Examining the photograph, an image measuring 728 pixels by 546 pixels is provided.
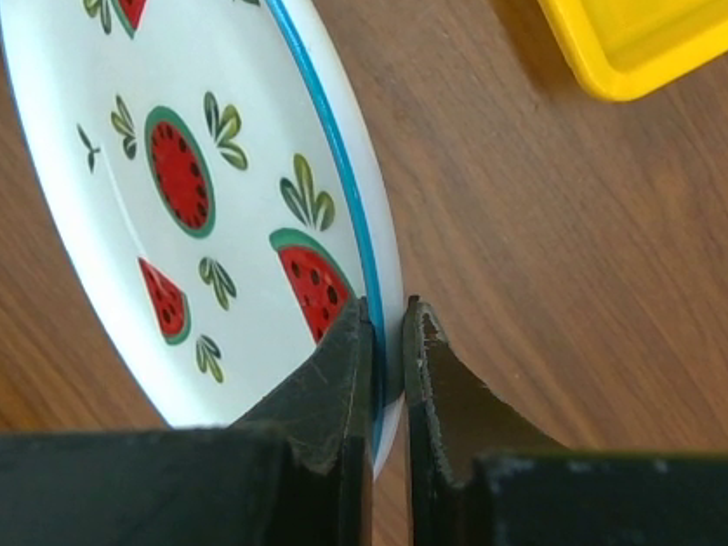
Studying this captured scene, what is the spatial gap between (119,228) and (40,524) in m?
0.24

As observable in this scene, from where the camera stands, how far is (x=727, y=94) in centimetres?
32.9

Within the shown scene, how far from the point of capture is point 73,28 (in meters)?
0.22

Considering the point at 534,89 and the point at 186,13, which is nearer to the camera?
the point at 186,13

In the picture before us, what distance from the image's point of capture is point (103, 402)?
0.36 metres

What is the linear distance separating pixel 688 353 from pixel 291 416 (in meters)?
0.33

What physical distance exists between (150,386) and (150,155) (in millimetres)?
95

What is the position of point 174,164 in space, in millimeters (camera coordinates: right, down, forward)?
(-56, -32, 204)

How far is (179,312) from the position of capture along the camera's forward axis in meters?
0.25

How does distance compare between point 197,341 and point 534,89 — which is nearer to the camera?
point 197,341

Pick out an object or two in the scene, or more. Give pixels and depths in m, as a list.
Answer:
- watermelon plate [157,119]: 0.203 m

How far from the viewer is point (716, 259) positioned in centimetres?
34.9

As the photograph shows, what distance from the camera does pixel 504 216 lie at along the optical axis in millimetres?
343

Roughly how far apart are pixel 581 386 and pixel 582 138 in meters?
0.13

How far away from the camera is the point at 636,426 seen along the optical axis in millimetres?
370

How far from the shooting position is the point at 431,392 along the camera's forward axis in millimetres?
93

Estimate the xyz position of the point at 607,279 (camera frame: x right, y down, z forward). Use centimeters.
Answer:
(12.7, 0.3, 35.1)

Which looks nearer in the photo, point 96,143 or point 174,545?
point 174,545
